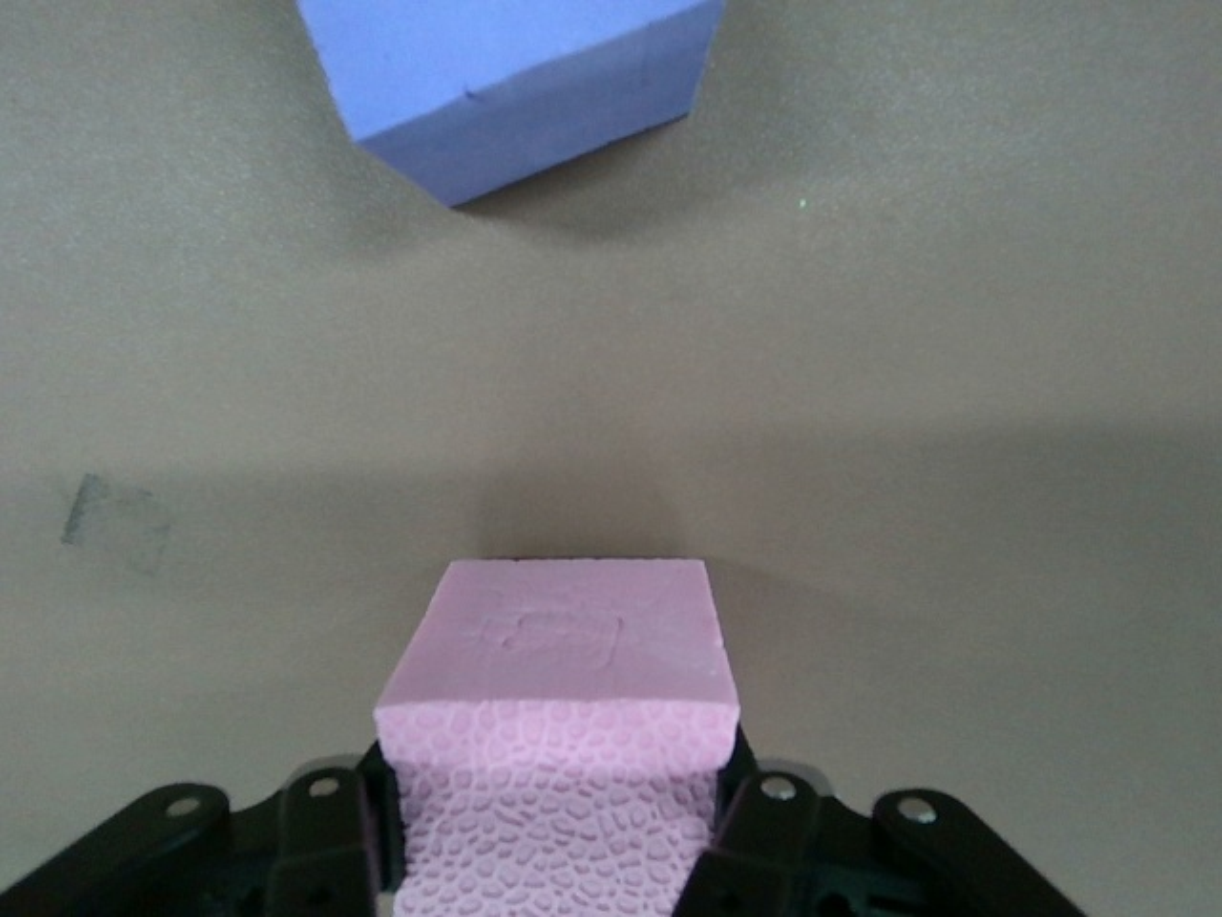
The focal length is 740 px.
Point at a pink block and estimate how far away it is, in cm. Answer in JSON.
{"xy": [558, 711], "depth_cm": 11.7}
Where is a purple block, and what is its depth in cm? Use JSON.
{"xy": [472, 94], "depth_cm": 10.7}
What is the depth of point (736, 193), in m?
0.164
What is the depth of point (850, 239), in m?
0.166
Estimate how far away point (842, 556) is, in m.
0.180
